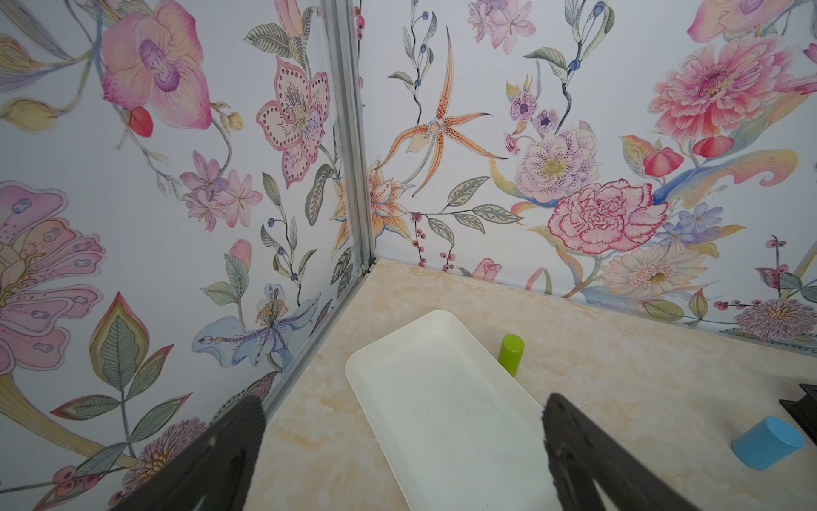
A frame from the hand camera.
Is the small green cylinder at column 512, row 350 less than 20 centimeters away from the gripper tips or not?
No.
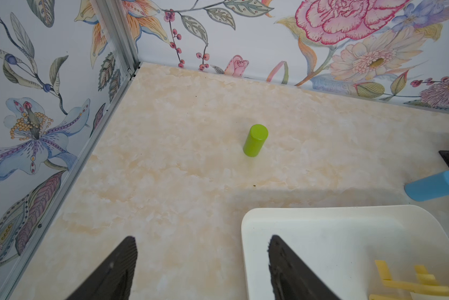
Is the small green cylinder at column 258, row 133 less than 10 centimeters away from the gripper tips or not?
No.
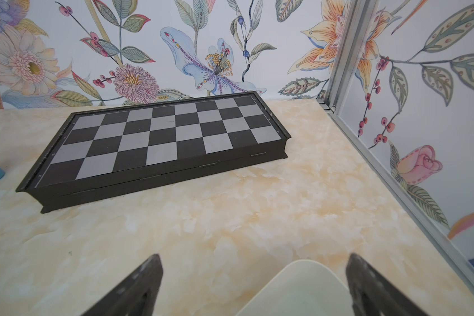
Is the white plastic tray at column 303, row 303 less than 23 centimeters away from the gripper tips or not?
Yes.
